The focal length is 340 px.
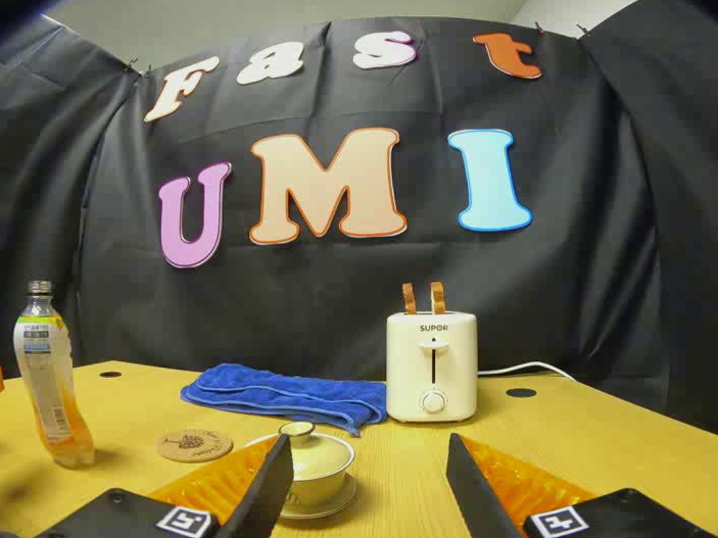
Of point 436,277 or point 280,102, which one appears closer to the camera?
point 436,277

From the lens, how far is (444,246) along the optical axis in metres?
0.73

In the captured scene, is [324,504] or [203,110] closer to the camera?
[324,504]

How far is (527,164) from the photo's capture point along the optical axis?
2.323ft

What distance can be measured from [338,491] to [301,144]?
84.1 cm

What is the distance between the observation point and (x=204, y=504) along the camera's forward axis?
70 mm

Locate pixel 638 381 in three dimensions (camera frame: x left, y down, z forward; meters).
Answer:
(-0.648, 0.277, 0.513)

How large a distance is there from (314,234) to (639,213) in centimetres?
79.7

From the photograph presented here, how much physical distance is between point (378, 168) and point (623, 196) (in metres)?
0.62

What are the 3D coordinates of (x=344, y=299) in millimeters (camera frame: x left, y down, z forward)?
(33, 80, 752)

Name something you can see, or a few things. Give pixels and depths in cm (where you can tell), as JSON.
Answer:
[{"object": "teacup", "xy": [317, 465], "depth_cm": 19.4}, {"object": "folded blue towel", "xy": [284, 395], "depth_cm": 47.7}, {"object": "table", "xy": [641, 465]}, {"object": "white toaster", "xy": [430, 365], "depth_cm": 41.8}, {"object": "bottle", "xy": [49, 383]}]

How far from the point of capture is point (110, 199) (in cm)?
87.6

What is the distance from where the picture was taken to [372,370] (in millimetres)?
734

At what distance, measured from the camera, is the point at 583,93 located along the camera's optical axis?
67.8cm

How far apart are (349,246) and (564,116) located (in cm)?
73.3

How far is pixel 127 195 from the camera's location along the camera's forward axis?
2.877 feet

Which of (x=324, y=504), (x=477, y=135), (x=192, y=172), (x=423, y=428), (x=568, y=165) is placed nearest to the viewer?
(x=324, y=504)

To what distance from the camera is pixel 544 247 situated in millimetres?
637
